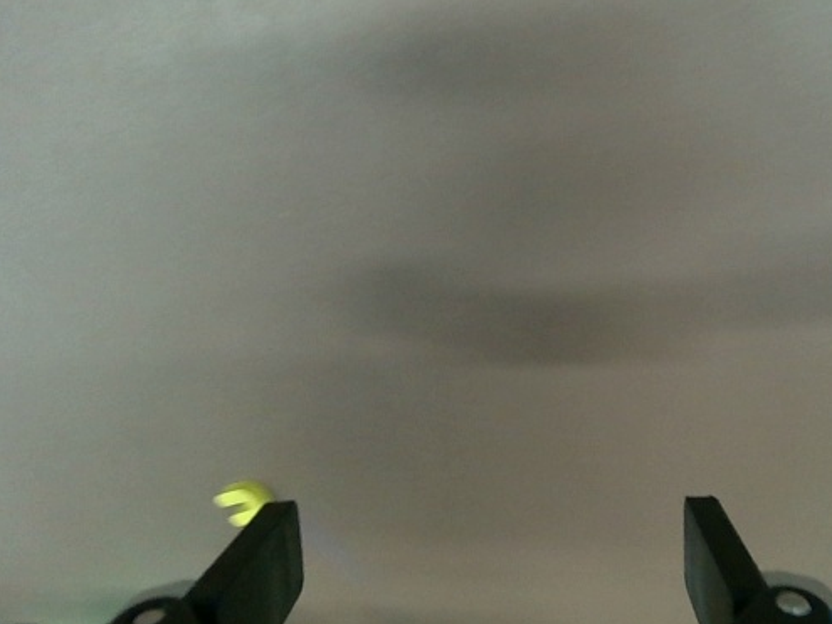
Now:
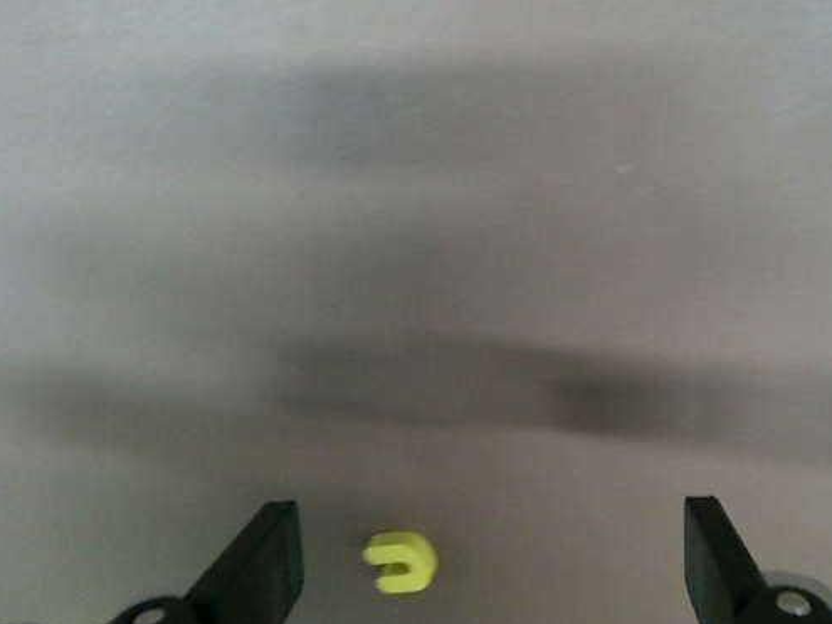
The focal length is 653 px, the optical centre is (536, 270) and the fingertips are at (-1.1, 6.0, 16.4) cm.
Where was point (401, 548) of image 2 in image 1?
[240, 492]
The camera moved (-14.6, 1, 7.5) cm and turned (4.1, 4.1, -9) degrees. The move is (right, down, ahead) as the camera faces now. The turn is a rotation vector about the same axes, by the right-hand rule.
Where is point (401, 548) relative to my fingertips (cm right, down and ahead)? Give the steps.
Match in image 1: (240, 492)
Lens distortion: small
Corrected for the turn = (240, 492) rotated by (-4.1, -4.1, 9) degrees = (136, 498)
Parallax in x = 136 − 401 = -265 px
Pixels from centre = 136 − 536 = -400 px
Depth = (focal length × move right − pixels from centre × move ahead) ÷ parallax = (653 × (-14.6) − (-400) × 7.5) ÷ (-265) = (-9533.8 − (-3000)) ÷ (-265) = -6533.8 ÷ (-265) = 24.7 cm
Right of the camera = (x − centre x) × depth ÷ focal length = (401 − 536) × 24.7 ÷ 653 = -5.1 cm
Down from the camera = (y − centre y) × depth ÷ focal length = (548 − 270) × 24.7 ÷ 653 = 10.5 cm
From the fingertips = (right, down, depth) − fingertips = (-5.1, 10.5, 24.7) − (-1.1, 6.0, 16.4) = (-4.0, 4.5, 8.3) cm
Between the fingers? no
